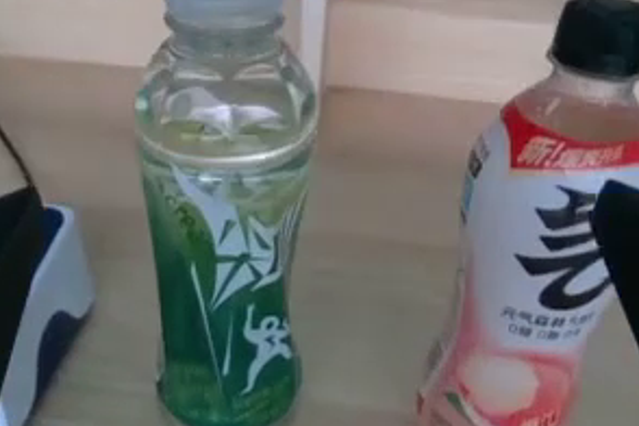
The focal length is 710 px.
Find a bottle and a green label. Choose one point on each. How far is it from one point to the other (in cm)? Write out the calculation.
Bottle: pixel (227, 98), depth ≈ 24.1 cm
Green label: pixel (222, 214), depth ≈ 25.3 cm
Offset across the image ≈ 3.9 cm
Depth offset = 25.3 − 24.1 = 1.2 cm
Straight-line distance = √(offset across the image² + depth offset²) = √(3.9² + 1.2²) = 4.1 cm
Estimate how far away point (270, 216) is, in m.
0.258
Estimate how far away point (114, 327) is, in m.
0.396
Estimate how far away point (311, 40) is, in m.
0.493
